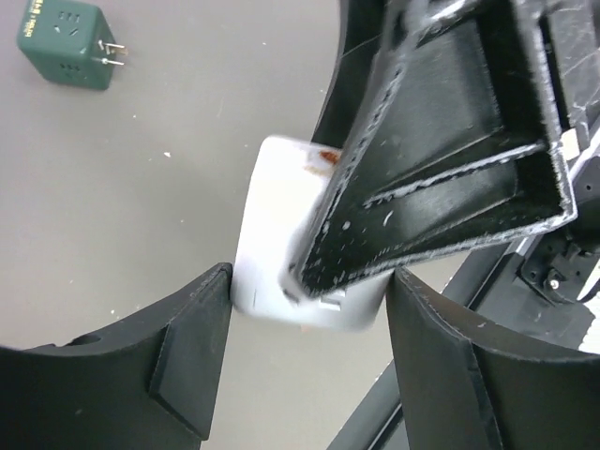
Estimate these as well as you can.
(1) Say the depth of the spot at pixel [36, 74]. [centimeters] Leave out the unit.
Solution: 35
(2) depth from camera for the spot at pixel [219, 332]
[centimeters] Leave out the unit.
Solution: 13
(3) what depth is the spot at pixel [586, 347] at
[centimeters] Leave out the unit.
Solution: 39
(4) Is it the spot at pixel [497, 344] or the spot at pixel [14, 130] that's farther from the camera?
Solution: spot at pixel [14, 130]
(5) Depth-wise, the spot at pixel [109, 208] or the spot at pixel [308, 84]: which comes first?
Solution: spot at pixel [109, 208]
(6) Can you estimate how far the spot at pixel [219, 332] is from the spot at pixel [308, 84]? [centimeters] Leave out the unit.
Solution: 34
